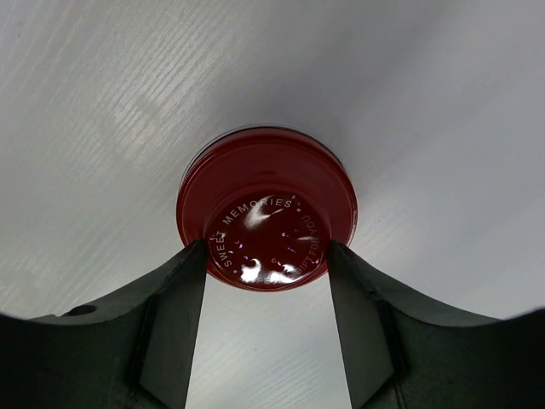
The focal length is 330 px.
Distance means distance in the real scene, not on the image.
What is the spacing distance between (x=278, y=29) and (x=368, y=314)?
0.354 ft

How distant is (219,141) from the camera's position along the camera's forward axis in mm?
141

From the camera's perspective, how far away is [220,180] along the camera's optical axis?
5.39 inches

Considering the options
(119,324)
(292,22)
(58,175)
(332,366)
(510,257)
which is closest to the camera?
(119,324)

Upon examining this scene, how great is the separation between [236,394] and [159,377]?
0.177 metres

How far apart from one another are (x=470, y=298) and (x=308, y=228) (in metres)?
0.129

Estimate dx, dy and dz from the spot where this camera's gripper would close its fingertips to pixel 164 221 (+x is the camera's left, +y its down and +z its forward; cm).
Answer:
(5.3, -1.3, 1.7)

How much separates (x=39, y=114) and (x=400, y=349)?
0.161 meters

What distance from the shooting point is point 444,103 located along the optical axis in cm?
14.3

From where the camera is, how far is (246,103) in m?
0.140

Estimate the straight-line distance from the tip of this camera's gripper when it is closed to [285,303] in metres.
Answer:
0.060

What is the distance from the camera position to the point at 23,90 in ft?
0.444

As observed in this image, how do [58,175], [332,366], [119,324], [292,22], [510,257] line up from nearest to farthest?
[119,324], [292,22], [58,175], [510,257], [332,366]

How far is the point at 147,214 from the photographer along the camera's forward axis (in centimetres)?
16.4

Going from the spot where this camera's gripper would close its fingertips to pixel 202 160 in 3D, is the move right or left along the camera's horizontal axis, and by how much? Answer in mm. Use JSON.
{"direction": "left", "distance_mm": 28}

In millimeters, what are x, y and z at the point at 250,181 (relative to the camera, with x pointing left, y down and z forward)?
(9, -11, 135)

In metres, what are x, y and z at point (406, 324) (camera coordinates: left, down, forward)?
(-0.026, 0.022, 0.063)

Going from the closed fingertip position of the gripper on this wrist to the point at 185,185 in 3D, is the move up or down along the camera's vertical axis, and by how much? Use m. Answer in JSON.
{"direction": "up", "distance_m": 0.029}

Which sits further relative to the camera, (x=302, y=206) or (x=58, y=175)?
(x=58, y=175)

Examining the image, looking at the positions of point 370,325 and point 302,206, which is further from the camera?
point 302,206

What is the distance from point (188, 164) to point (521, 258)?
187 millimetres

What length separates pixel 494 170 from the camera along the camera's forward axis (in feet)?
0.520

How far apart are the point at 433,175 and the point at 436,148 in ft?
0.045

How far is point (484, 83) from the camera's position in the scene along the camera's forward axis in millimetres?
140

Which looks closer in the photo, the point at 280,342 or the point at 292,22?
the point at 292,22

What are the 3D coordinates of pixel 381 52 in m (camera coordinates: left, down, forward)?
(-0.044, -0.062, 0.133)

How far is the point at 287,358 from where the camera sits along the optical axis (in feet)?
0.713
